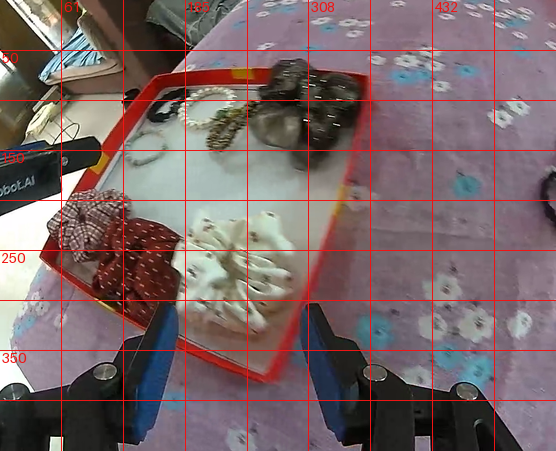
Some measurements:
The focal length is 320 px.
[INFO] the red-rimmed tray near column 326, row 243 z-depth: 20.8 cm
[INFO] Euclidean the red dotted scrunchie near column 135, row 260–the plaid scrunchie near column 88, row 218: 8.1 cm
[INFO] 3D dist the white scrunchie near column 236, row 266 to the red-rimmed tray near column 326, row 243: 6.0 cm
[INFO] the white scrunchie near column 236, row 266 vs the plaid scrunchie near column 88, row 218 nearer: The white scrunchie
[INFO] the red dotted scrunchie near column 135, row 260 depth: 22.5 cm
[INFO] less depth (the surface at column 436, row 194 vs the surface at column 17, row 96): The surface at column 436, row 194
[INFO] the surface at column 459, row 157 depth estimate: 23.1 cm
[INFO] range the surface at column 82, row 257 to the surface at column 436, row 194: 30.0 cm
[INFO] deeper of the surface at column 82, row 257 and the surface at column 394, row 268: The surface at column 82, row 257
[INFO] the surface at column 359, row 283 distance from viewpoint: 21.0 cm
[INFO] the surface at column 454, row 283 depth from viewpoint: 19.1 cm
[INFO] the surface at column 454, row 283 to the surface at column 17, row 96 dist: 368.9 cm
